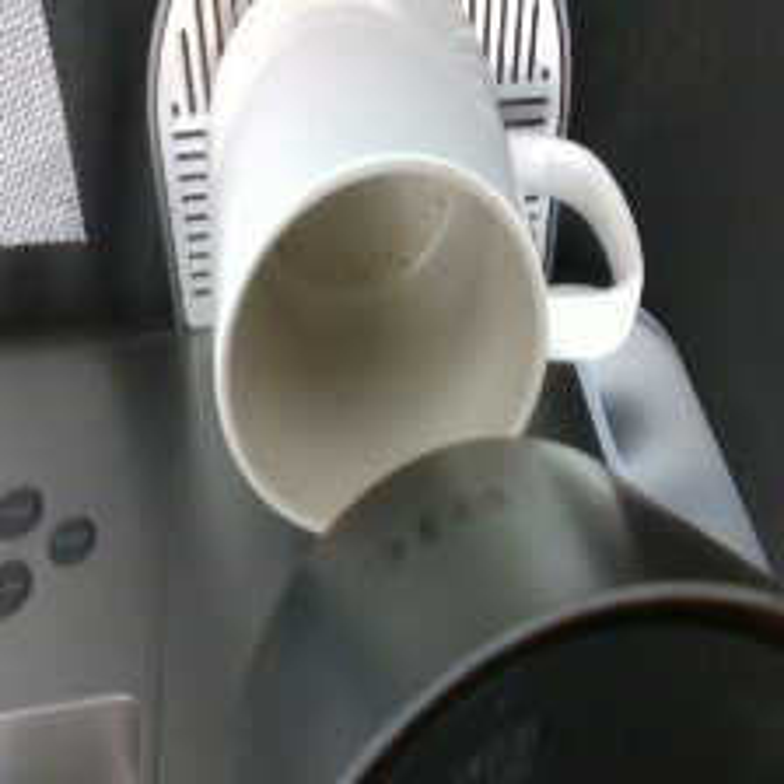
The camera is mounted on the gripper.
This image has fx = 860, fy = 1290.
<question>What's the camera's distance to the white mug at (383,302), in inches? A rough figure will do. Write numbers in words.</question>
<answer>thirteen inches</answer>
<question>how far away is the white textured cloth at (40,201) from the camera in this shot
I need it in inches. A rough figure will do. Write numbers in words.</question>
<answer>thirteen inches</answer>
